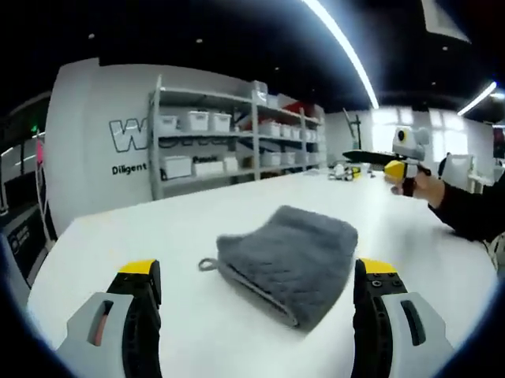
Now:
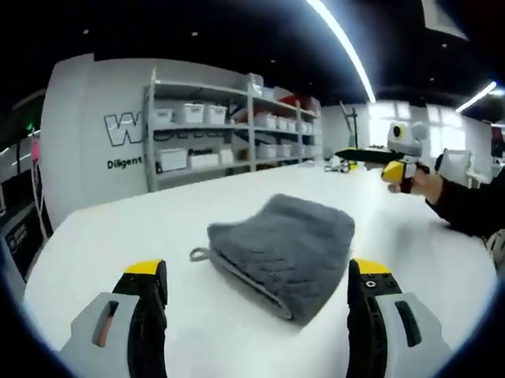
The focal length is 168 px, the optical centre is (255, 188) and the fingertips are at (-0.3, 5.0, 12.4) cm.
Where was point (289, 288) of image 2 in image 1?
[296, 297]
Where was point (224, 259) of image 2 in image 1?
[233, 270]
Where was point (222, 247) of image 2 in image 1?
[233, 260]
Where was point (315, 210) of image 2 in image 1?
[320, 222]
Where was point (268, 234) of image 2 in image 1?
[275, 245]
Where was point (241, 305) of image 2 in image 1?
[249, 314]
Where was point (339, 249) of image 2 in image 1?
[343, 259]
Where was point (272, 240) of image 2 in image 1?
[279, 252]
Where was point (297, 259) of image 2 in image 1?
[303, 270]
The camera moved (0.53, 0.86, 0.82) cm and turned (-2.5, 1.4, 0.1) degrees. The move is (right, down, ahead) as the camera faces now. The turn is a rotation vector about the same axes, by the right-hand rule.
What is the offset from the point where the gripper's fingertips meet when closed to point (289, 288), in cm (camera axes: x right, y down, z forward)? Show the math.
Match in image 1: (296, 297)
Lens distortion: too large to triangulate
Estimated depth ≈ 13.4 cm
Right of the camera ≈ 3.2 cm
Down from the camera ≈ 9.3 cm
From the fingertips = (right, down, depth) - fingertips = (3.2, 9.3, 13.4) - (-0.3, 5.0, 12.4) = (3.5, 4.3, 1.0) cm
Between the fingers? no
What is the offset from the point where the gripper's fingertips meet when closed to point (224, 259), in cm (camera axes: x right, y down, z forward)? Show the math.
Match in image 1: (233, 270)
Lens distortion: small
Corrected for the turn = (233, 270) rotated by (2.5, -1.4, -0.1) degrees = (229, 261)
Disparity in x = 229 - 224 = 5 px, too small to triangulate
Estimated depth ≈ 18.9 cm
Right of the camera ≈ -3.8 cm
Down from the camera ≈ 8.7 cm
From the fingertips = (right, down, depth) - fingertips = (-3.8, 8.7, 18.9) - (-0.3, 5.0, 12.4) = (-3.5, 3.7, 6.5) cm
Between the fingers? no
